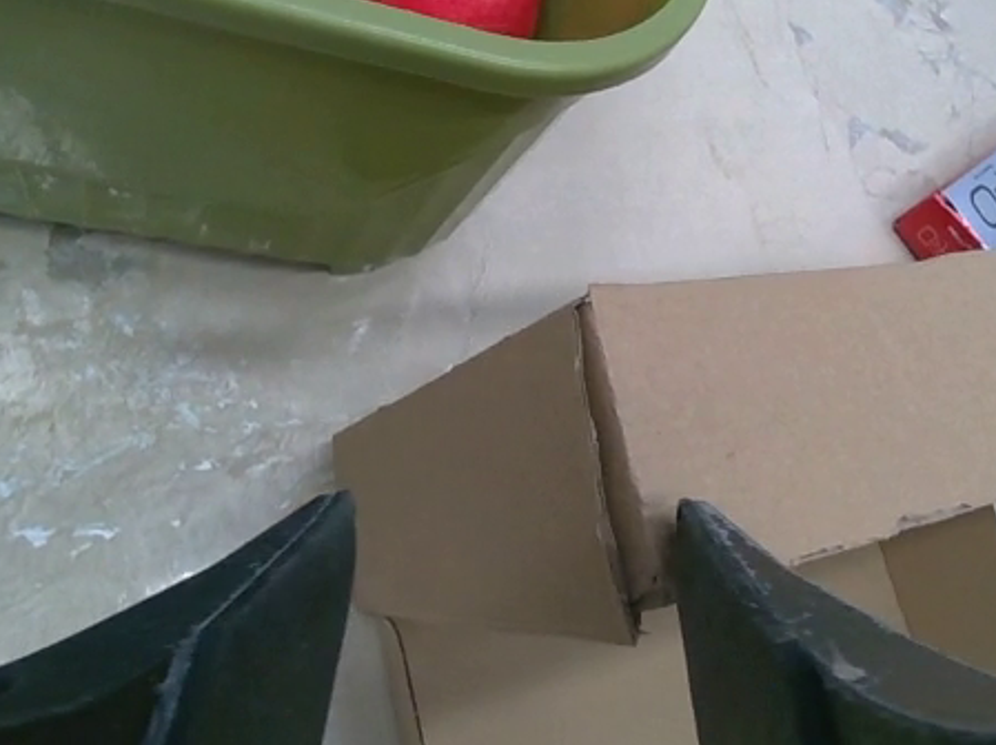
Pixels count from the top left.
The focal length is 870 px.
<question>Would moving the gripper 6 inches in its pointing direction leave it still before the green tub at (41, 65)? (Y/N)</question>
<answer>N</answer>
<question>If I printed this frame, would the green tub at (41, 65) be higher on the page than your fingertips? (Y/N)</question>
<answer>Y.</answer>
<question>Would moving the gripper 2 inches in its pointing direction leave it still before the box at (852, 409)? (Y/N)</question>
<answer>N</answer>
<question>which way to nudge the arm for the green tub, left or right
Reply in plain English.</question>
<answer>My answer: left.</answer>
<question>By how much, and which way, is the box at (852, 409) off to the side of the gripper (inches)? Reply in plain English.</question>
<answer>It's 2.8 inches right.</answer>
